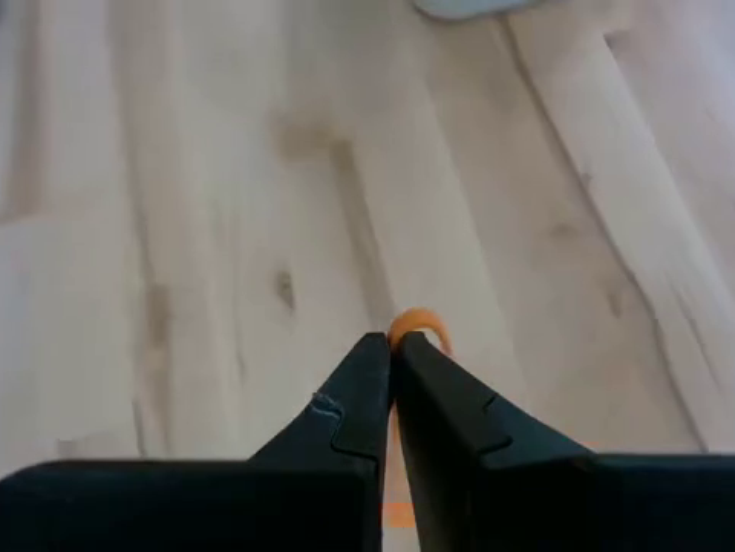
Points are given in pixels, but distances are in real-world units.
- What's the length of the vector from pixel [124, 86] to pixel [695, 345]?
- 31.9 cm
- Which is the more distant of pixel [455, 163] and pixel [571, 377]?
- pixel [455, 163]
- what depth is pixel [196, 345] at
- 23.6 cm
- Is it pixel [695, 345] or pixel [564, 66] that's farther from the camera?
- pixel [564, 66]
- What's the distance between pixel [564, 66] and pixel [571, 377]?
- 14.8 cm
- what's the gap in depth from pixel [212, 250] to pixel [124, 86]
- 3.9 cm
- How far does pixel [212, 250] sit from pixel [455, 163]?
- 12.7 cm
